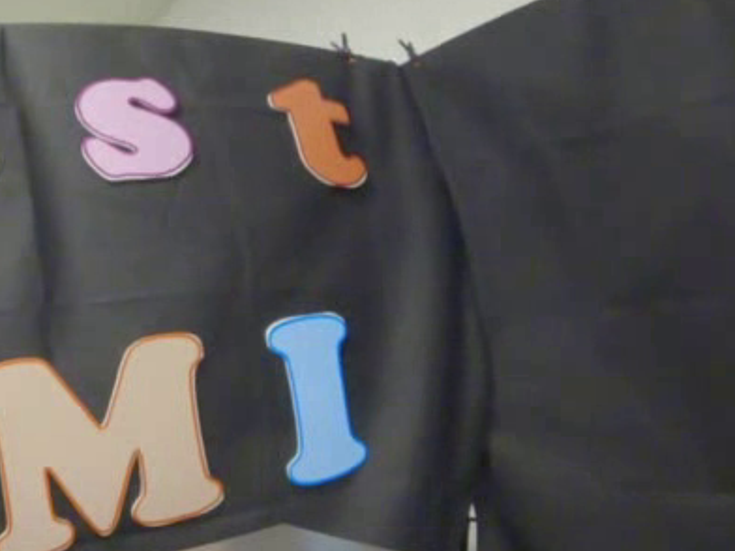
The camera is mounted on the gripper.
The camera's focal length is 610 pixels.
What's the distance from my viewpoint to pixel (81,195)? Estimated at 82.9 centimeters.
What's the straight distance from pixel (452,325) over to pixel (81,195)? Close to 67.9 centimeters.
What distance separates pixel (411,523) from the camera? About 97.4 centimeters.
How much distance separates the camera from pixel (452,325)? Around 110.7 centimeters.
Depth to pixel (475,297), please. Estimated at 115.3 centimeters.
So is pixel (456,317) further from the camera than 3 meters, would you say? no
